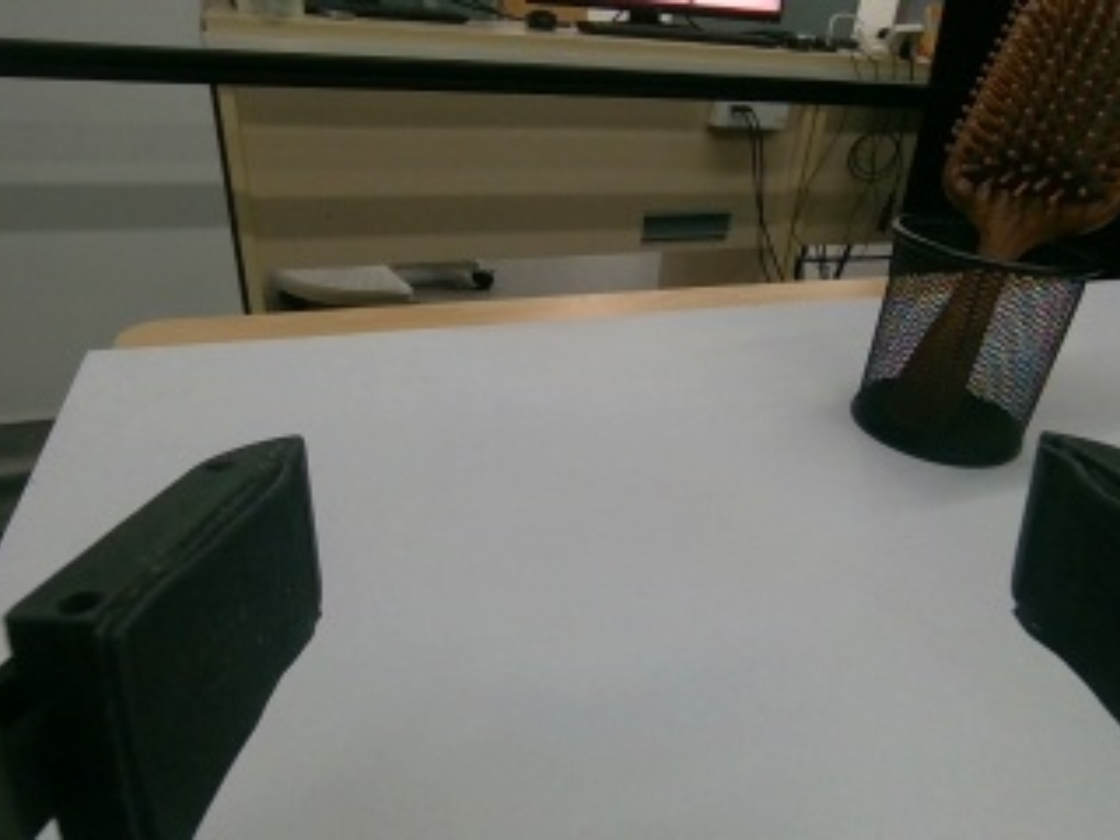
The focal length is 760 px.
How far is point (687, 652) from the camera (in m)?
0.242
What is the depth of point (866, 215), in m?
1.790
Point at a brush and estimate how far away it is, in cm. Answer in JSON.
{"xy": [1090, 71], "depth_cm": 33.4}
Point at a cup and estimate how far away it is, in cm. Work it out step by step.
Pixel: (974, 309)
Opposite edges: (941, 459), (992, 259)
Span in the image = √((992 − 941)² + (459 − 259)²) = 206 px
Real span ≈ 9.5 cm
Depth = focal length × real span / span in the image = 760 × 9.5 / 206 = 35.0 cm
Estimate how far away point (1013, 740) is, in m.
0.220
